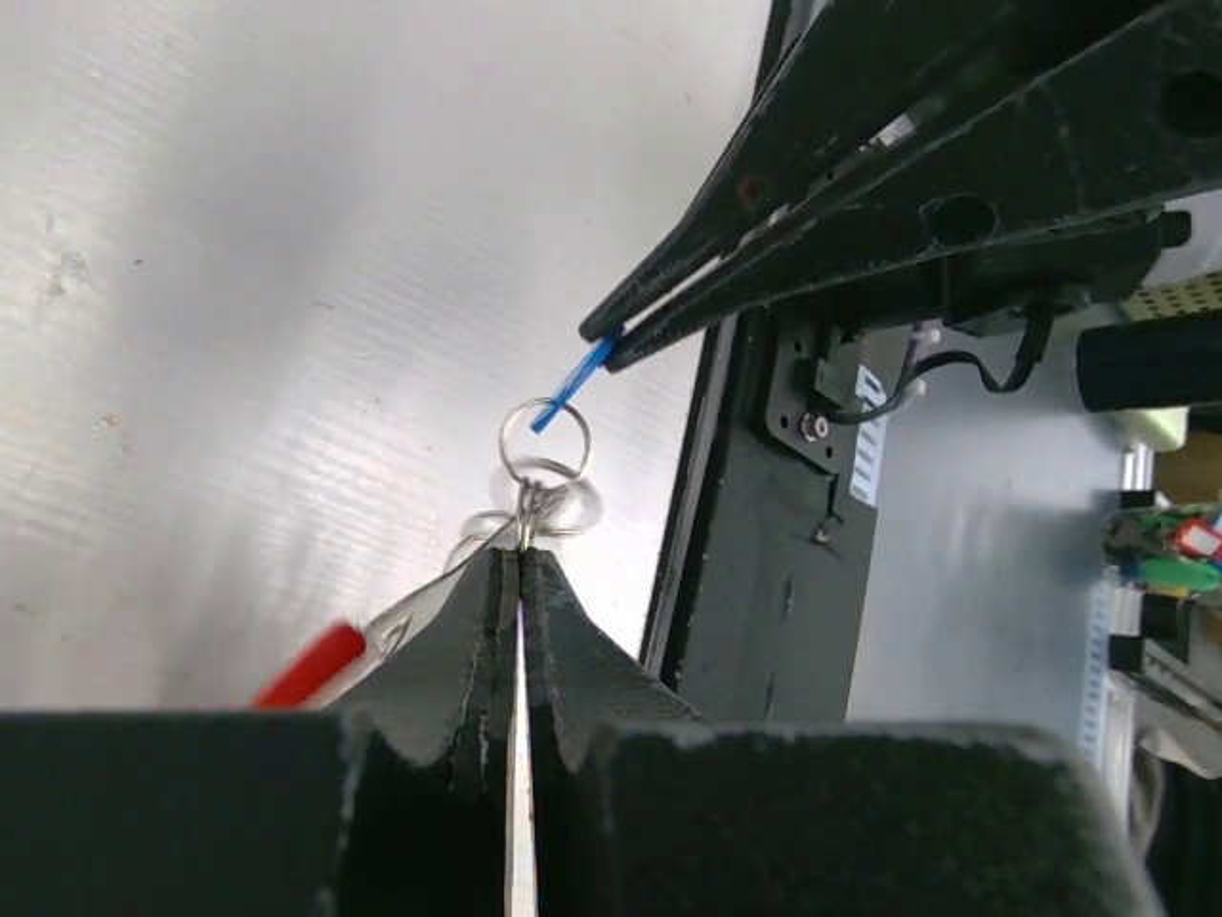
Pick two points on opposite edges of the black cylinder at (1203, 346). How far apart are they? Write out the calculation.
True size ≈ 6.7 cm
Endpoints: (1200, 313), (1210, 402)
Apparent size = √((1210 - 1200)² + (402 - 313)²) = 90 px
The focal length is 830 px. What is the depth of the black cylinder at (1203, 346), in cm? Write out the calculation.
Depth = focal length × true size / apparent size = 830 × 6.7 / 90 = 61.8 cm
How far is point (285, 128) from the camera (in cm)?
25.6
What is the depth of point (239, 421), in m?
0.243
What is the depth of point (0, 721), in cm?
3.4
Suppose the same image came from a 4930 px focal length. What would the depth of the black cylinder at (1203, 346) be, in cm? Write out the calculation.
Depth = focal length × true size / apparent size = 4930 × 6.7 / 90 = 367.0 cm
